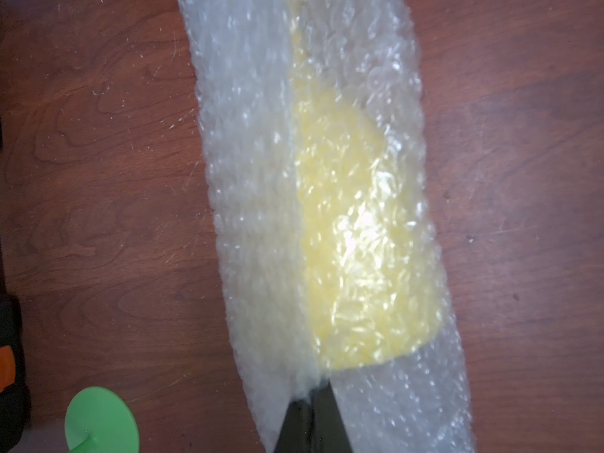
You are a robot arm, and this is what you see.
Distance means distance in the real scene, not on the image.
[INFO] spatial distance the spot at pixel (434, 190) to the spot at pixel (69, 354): 12.2 in
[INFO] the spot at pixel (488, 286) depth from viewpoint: 5.4 in
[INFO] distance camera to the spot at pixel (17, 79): 9.0 in
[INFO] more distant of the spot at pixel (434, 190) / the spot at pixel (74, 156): the spot at pixel (74, 156)
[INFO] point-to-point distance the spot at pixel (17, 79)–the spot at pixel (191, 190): 7.4 in
